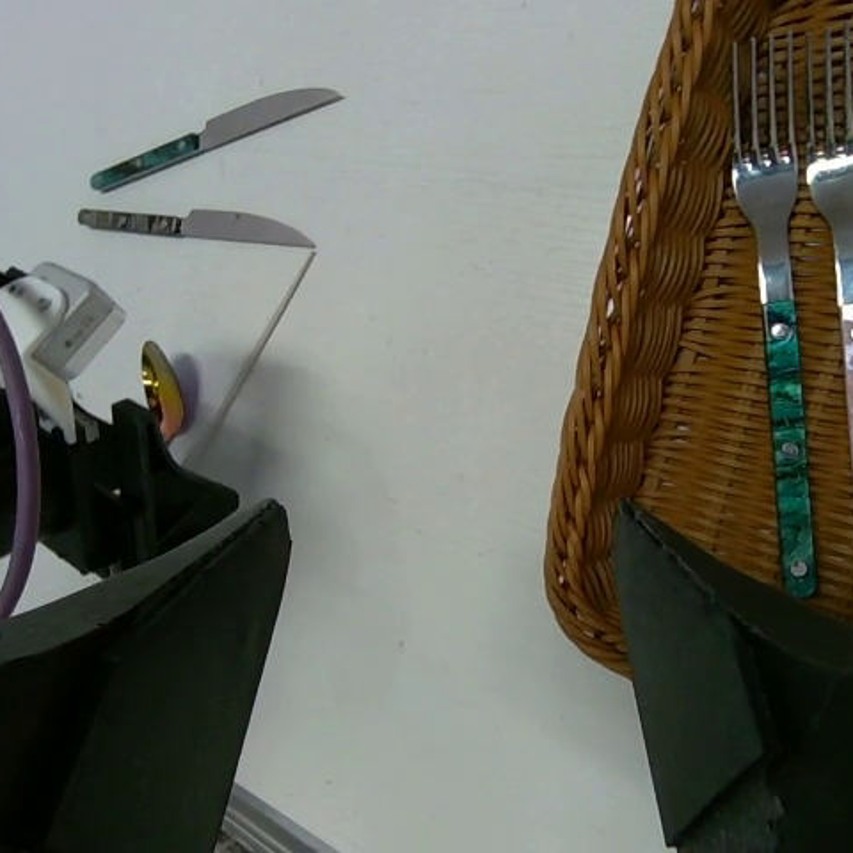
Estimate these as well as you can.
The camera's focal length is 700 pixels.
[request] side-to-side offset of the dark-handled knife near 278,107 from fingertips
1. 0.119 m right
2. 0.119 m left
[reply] 2.
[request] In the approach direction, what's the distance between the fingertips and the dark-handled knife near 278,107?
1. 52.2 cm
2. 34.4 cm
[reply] 2.
